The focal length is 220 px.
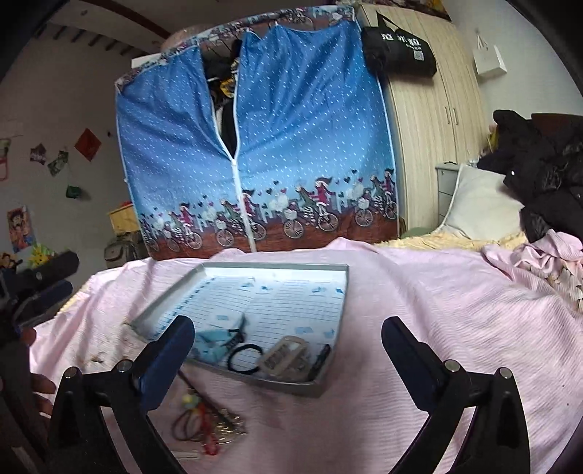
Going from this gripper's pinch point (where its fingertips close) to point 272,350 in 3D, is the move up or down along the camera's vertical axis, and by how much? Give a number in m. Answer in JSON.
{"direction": "down", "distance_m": 0.079}

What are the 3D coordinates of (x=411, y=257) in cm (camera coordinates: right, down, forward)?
(24.6, 0.8, 40.0)

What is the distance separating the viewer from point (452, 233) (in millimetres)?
560

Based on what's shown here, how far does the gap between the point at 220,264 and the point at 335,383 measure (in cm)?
37.4

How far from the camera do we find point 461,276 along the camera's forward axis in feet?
0.98

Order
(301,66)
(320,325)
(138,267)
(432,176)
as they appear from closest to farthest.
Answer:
(320,325) < (138,267) < (301,66) < (432,176)

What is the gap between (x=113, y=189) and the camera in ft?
6.28

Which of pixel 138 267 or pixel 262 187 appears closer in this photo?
pixel 138 267

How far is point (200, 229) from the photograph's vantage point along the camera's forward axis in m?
1.14

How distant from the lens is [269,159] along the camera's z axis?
96.3 cm

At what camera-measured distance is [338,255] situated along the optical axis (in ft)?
1.65

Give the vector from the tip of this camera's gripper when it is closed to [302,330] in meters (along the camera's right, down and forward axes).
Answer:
(0.020, 0.072, 0.179)

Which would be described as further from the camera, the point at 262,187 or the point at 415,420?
the point at 262,187

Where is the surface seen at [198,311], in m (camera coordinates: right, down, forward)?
(-0.166, 0.106, 0.383)

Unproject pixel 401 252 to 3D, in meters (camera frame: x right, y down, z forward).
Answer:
(0.241, -0.004, 0.432)

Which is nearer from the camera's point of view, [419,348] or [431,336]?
[419,348]

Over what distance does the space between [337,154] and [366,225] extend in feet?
1.22

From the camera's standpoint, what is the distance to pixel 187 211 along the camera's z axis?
3.620 feet

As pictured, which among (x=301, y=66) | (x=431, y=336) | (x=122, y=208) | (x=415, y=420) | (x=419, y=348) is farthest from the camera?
(x=122, y=208)

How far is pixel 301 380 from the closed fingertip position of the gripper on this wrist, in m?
0.14

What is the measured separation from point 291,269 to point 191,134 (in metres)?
0.96

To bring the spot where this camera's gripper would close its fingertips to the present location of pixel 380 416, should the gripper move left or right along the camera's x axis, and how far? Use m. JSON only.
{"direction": "right", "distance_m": 0.088}

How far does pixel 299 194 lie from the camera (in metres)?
1.00

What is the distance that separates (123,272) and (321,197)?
85.9 centimetres

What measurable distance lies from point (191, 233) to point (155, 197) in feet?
1.05

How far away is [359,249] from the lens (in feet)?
1.68

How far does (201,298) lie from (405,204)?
1.07 m
